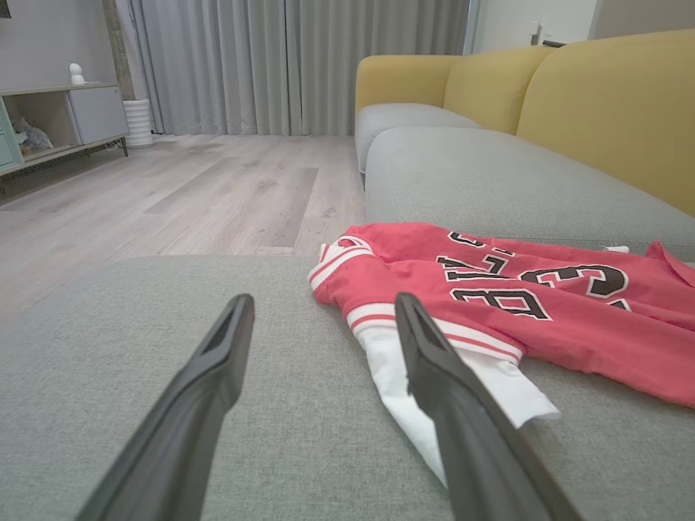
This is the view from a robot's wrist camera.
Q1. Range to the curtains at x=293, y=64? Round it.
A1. Maybe 323cm.

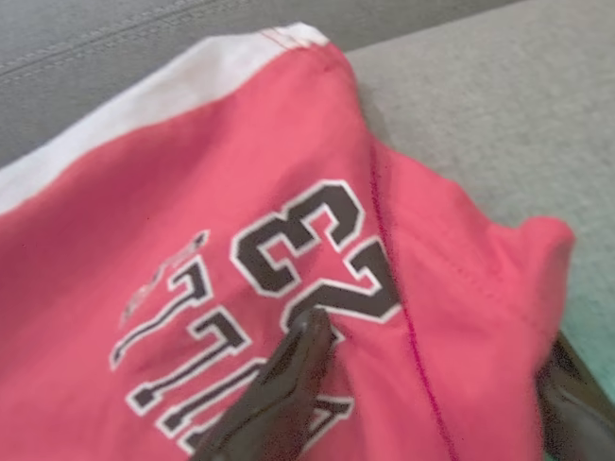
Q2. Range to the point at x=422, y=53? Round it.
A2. Maybe 15cm.

